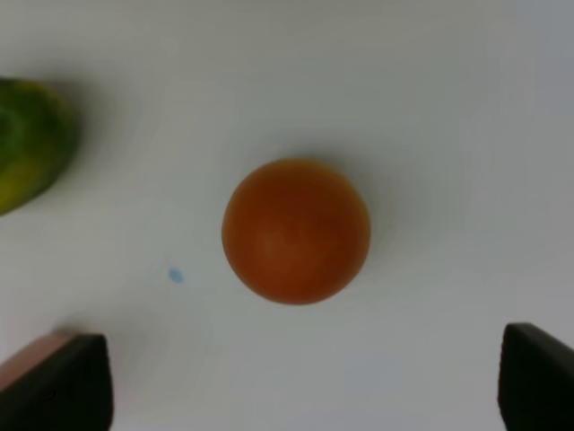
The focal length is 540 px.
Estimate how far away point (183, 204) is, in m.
0.276
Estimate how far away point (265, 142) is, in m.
0.270
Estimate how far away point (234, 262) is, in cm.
23.9
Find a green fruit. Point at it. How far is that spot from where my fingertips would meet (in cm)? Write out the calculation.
Where the fingertips would meet: pixel (306, 358), depth ~ 12.0 cm
Green fruit: pixel (39, 123), depth ~ 23.1 cm
Forward = object depth - fingertip depth = 23.1 - 12.0 = 11.1 cm
Right of the fingertips ~ -10.9 cm
Down from the fingertips ~ -7.1 cm
Distance = sqrt(forward**2 + right**2 + down**2) = sqrt(11.1**2 + (-10.9)**2 + (-7.1)**2) = 17.1 cm
